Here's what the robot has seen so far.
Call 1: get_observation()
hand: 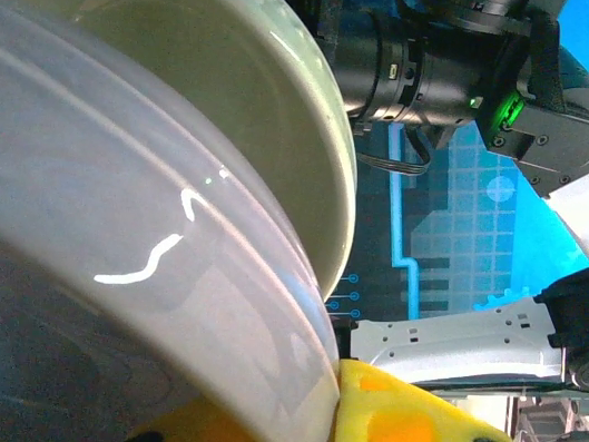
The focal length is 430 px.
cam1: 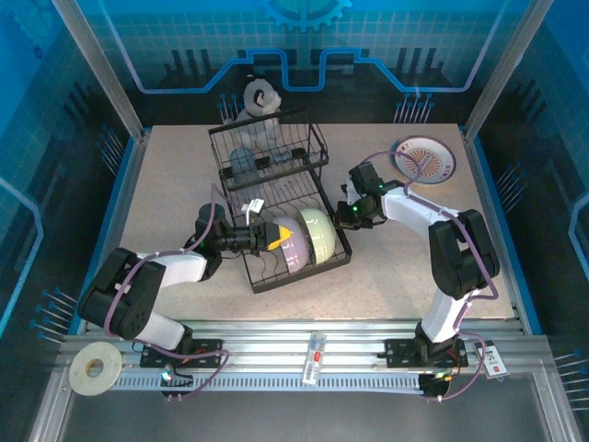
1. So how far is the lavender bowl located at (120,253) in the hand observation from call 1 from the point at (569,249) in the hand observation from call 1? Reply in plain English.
The distance separating the lavender bowl located at (120,253) in the hand observation from call 1 and the point at (569,249) in the hand observation from call 1 is roughly 82.5 cm.
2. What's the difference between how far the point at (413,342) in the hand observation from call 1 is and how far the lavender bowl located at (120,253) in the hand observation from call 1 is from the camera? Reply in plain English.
The depth of the point at (413,342) in the hand observation from call 1 minus the depth of the lavender bowl located at (120,253) in the hand observation from call 1 comes out to 38.0 cm.
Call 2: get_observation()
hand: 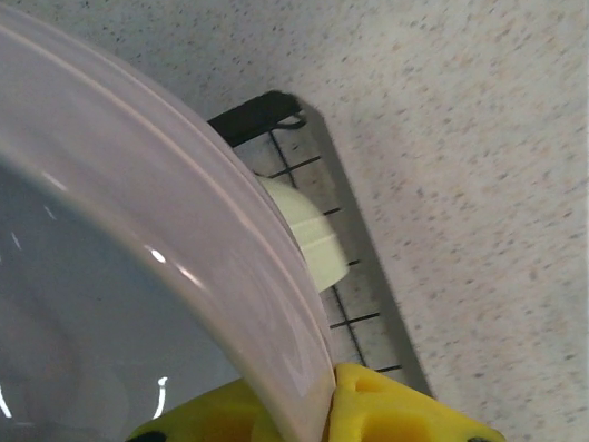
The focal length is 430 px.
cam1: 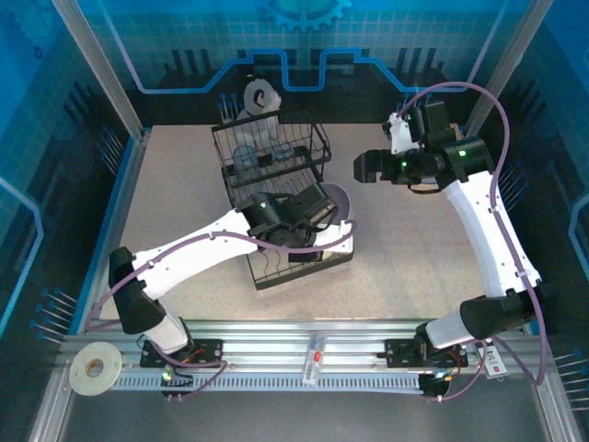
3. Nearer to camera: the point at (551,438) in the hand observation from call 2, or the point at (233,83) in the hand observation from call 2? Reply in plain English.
Looking at the point at (551,438) in the hand observation from call 2 and the point at (233,83) in the hand observation from call 2, the camera sits closer to the point at (551,438) in the hand observation from call 2.
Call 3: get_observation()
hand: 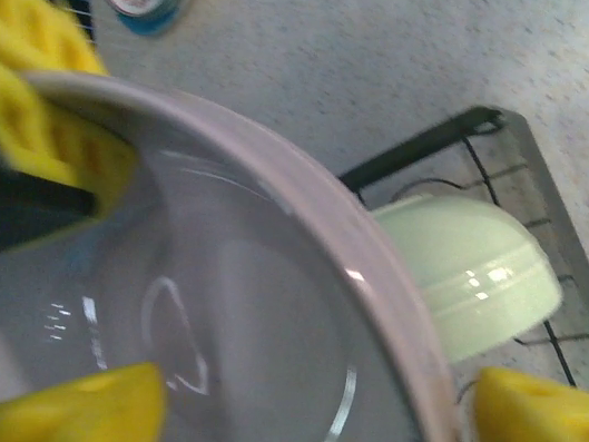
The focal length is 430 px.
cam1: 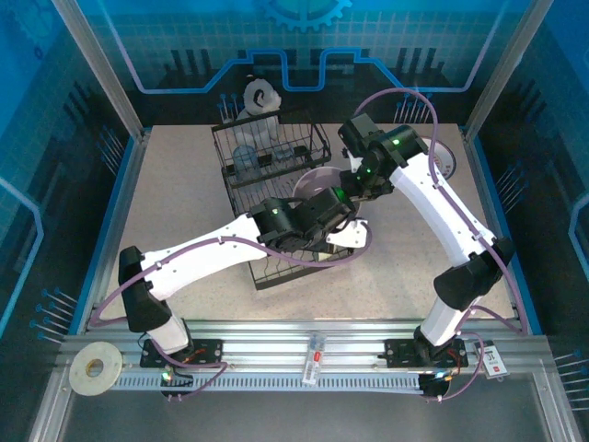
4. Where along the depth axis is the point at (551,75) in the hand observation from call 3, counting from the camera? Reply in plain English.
Relative to the camera, the point at (551,75) in the hand observation from call 3 sits at a depth of 26.1 cm.
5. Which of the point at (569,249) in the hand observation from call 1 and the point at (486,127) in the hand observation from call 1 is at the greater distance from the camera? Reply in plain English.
Of the point at (569,249) in the hand observation from call 1 and the point at (486,127) in the hand observation from call 1, the one farther from the camera is the point at (569,249) in the hand observation from call 1.
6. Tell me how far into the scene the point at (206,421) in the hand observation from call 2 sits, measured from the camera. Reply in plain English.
The distance from the camera to the point at (206,421) in the hand observation from call 2 comes out to 6.8 cm.
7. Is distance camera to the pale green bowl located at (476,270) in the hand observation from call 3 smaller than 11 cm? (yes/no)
No
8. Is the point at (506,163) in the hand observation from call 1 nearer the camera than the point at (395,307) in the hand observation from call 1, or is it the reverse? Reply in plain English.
Looking at the point at (506,163) in the hand observation from call 1 and the point at (395,307) in the hand observation from call 1, the camera sits closer to the point at (506,163) in the hand observation from call 1.
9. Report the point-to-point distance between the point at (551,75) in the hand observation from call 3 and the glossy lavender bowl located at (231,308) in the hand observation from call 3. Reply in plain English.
Measured in 3D, the distance from the point at (551,75) in the hand observation from call 3 to the glossy lavender bowl located at (231,308) in the hand observation from call 3 is 24.7 cm.
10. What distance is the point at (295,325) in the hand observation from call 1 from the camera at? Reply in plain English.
The point at (295,325) in the hand observation from call 1 has a depth from the camera of 6.7 cm.
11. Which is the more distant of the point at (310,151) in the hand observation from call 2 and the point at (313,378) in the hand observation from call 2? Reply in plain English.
Checking the point at (310,151) in the hand observation from call 2 against the point at (313,378) in the hand observation from call 2, the farther from the camera turns out to be the point at (310,151) in the hand observation from call 2.
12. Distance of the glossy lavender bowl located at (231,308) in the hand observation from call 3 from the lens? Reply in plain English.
From the lens, the glossy lavender bowl located at (231,308) in the hand observation from call 3 is about 13.4 cm away.
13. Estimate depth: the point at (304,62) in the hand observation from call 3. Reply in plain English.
Seen from the camera, the point at (304,62) in the hand observation from call 3 lies at a depth of 38.2 cm.
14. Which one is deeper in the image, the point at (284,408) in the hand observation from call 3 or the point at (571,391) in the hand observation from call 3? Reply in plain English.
As for the point at (571,391) in the hand observation from call 3 and the point at (284,408) in the hand observation from call 3, the farther away is the point at (284,408) in the hand observation from call 3.
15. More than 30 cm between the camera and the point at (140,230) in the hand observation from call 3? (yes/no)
No
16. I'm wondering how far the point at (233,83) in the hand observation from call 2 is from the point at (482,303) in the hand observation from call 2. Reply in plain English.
The point at (482,303) in the hand observation from call 2 and the point at (233,83) in the hand observation from call 2 are 23.0 cm apart.
